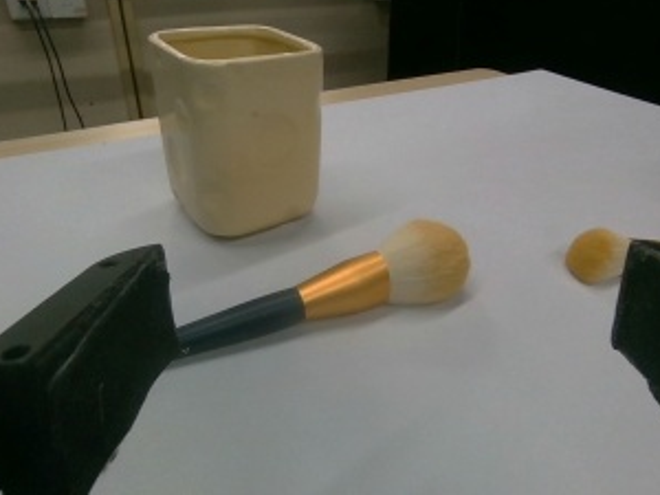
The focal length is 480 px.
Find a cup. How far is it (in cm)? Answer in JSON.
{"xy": [236, 73], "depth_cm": 23.8}
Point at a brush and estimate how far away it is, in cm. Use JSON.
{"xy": [414, 271], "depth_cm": 24.0}
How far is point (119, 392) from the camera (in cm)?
7.4
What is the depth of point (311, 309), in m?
0.23
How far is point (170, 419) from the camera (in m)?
0.19
